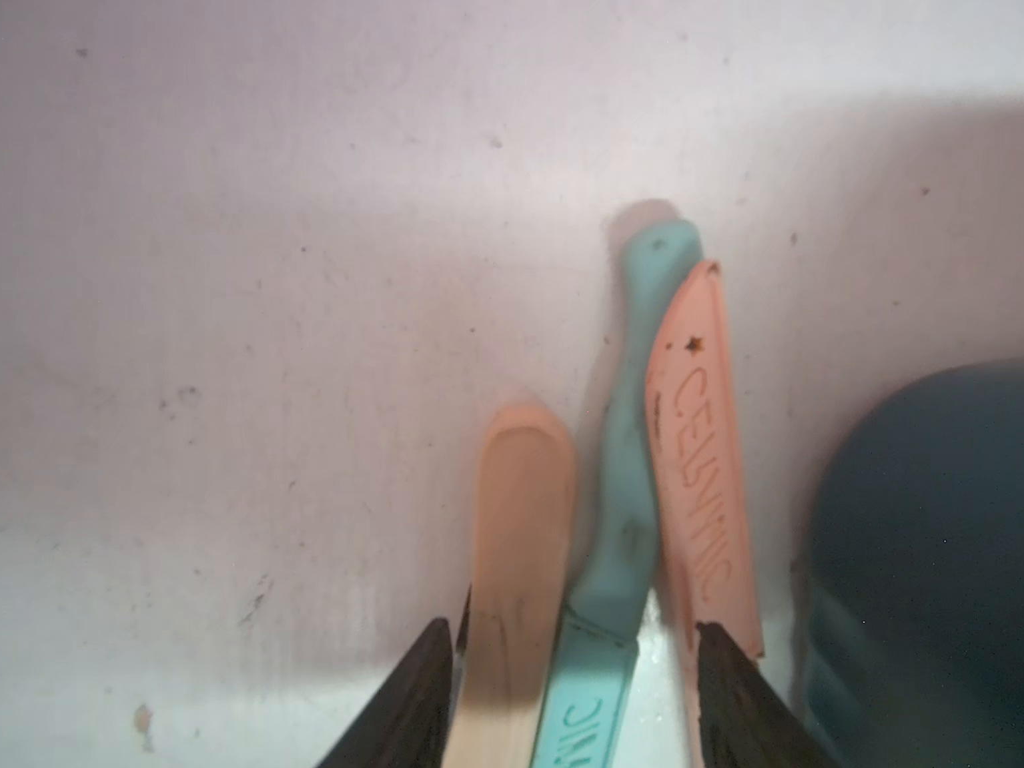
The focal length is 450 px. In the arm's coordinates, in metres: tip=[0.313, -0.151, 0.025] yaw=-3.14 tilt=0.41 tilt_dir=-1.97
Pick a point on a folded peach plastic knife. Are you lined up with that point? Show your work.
Folded peach plastic knife: at (523, 528)
Spot straight below the gripper: (564, 629)
Offset right in the picture ≈ -0.009 m
Offset up in the picture ≈ 0.023 m
Picture right, in the arm's axes = (cos(yaw), sin(yaw)) = (cos(-3.14), sin(-3.14)) = (-1.000, -0.002)
Picture up, in the arm's axes = (-sin(yaw), cos(yaw)) = (0.002, -1.000)
Move = offset right · picture right + offset up · picture up = -0.009 · (-1.000, -0.002) + 0.023 · (0.002, -1.000) = (0.009, -0.023) m
New position = tip + move = (0.313, -0.151) + (0.009, -0.023) = (0.322, -0.174) m
Distance to move = √(0.009² + (-0.023)²) = 0.025 m
Lined up (within 0.02 m)? 0.025 ≥ 0.02, so no
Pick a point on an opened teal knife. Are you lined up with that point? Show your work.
Opened teal knife: at (627, 486)
Spot straight below the gripper: (564, 629)
Offset right in the picture ≈ 0.013 m
Offset up in the picture ≈ 0.031 m
Picture right, in the arm's axes = (cos(yaw), sin(yaw)) = (cos(-3.14), sin(-3.14)) = (-1.000, -0.002)
Picture up, in the arm's axes = (-sin(yaw), cos(yaw)) = (0.002, -1.000)
Move = offset right · picture right + offset up · picture up = 0.013 · (-1.000, -0.002) + 0.031 · (0.002, -1.000) = (-0.013, -0.031) m
New position = tip + move = (0.313, -0.151) + (-0.013, -0.031) = (0.300, -0.182) m
Distance to move = √((-0.013)² + (-0.031)²) = 0.034 m
Lined up (within 0.02 m)? 0.034 ≥ 0.02, so no
